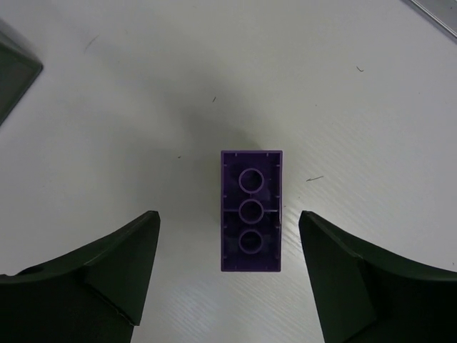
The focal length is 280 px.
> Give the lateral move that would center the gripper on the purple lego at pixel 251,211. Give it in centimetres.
1.2 centimetres right.
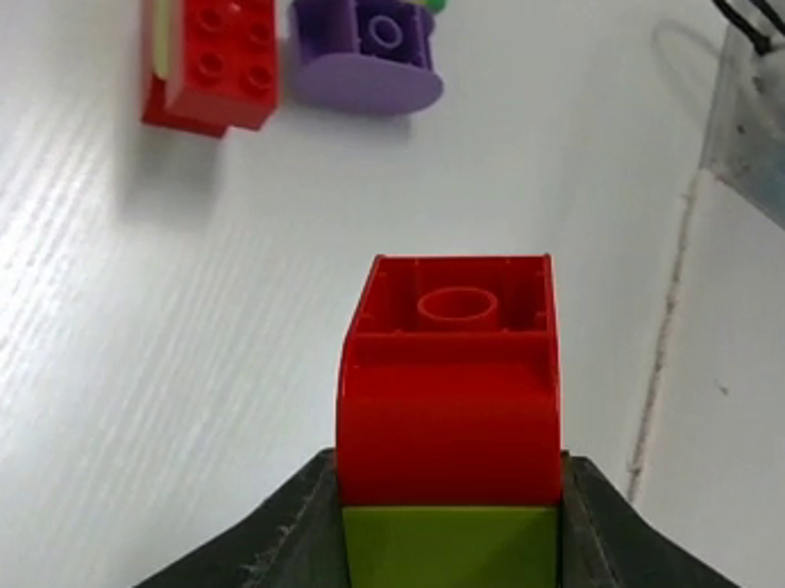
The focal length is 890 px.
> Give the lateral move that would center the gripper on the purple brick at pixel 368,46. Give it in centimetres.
4.1 centimetres left.
